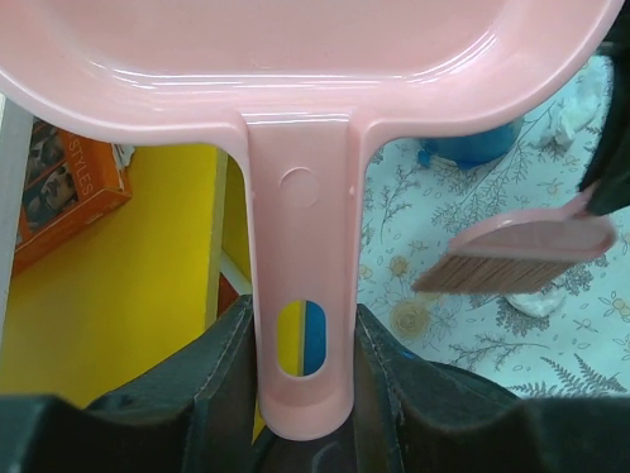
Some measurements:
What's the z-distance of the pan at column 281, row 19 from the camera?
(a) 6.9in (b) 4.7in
b
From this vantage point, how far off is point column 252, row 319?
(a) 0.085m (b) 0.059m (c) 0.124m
c
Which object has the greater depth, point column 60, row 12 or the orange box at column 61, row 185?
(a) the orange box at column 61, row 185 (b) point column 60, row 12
a
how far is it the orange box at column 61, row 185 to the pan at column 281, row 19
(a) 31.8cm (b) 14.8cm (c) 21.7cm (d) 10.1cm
c
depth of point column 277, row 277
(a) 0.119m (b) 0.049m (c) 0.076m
a
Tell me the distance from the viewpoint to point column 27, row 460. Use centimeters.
3.1cm
